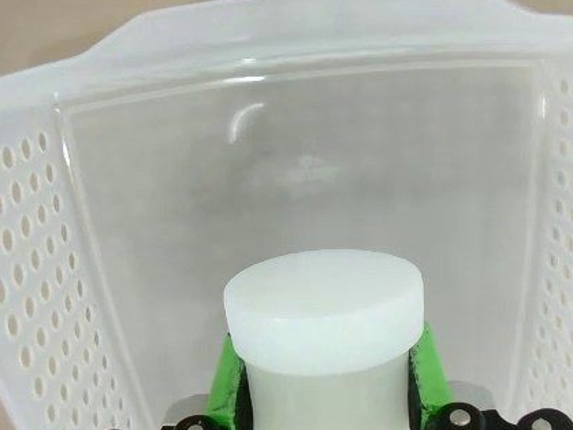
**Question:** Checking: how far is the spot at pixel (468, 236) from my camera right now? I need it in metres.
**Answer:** ~0.192 m

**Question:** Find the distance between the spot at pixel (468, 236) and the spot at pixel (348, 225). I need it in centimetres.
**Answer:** ~5.0 cm

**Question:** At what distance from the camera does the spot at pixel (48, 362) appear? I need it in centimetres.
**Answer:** ~15.3 cm

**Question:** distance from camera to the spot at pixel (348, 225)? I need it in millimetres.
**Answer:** ~190 mm

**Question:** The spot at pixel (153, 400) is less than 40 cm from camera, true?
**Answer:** yes

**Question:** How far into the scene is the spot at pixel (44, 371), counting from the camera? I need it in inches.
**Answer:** ~5.9 in

